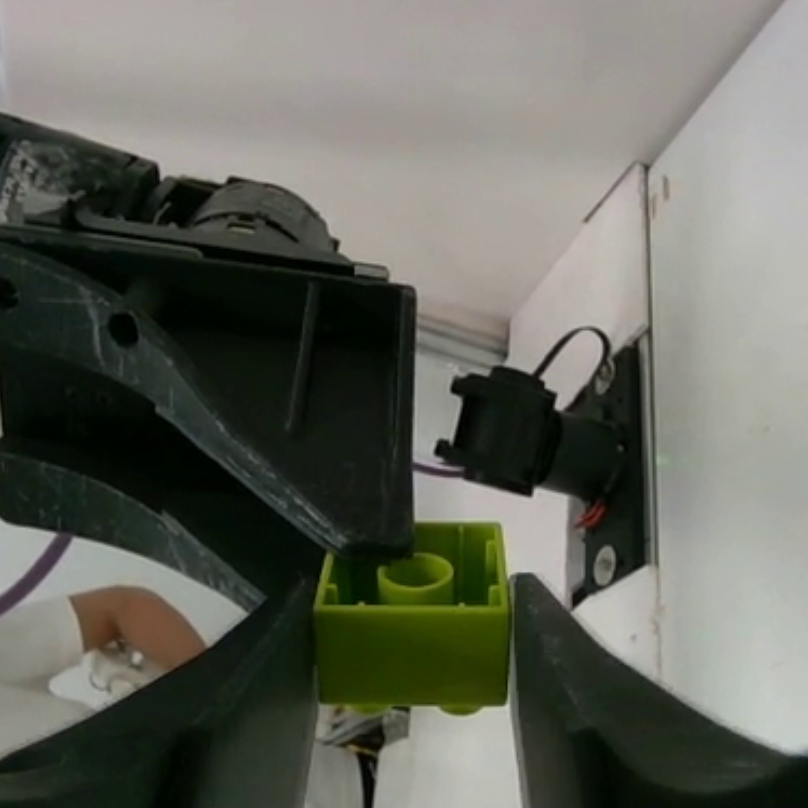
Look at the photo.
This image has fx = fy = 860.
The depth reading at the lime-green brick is 13.9 cm.
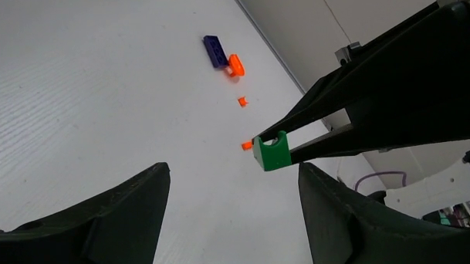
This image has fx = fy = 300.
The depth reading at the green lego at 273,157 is 16.5 cm.
